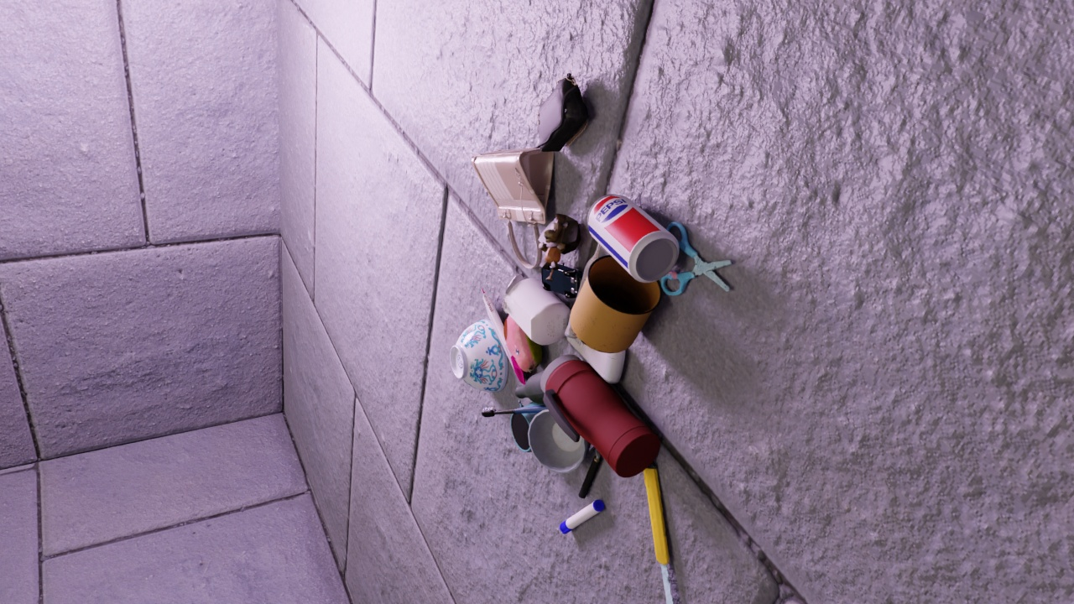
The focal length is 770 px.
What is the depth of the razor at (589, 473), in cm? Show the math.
Opposite edges: (594, 447), (581, 498)
Physical size parallel to the image plane ≈ 8.3 cm
Apparent size = √((594 − 581)² + (498 − 447)²) = 53 px
Distance from the camera = focal length × physical size ÷ apparent size = 770 × 8.3 ÷ 53 = 120.6 cm
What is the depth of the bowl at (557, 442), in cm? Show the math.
Opposite edges: (529, 424), (580, 464)
Physical size parallel to the image plane ≈ 10.5 cm
Apparent size = √((580 − 529)² + (464 − 424)²) = 65 px
Distance from the camera = focal length × physical size ÷ apparent size = 770 × 10.5 ÷ 65 = 124.4 cm
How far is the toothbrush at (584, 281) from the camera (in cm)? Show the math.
Opposite edges: (599, 244), (568, 341)
Physical size parallel to the image plane ≈ 14.8 cm
Apparent size = √((599 − 568)² + (341 − 244)²) = 102 px
Distance from the camera = focal length × physical size ÷ apparent size = 770 × 14.8 ÷ 102 = 111.7 cm
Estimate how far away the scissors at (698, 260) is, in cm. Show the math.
Opposite edges: (677, 221), (677, 296)
Physical size parallel to the image plane ≈ 9.1 cm
Apparent size = 296 − 221 = 75 px
Distance from the camera = focal length × physical size ÷ apparent size = 770 × 9.1 ÷ 75 = 93.4 cm
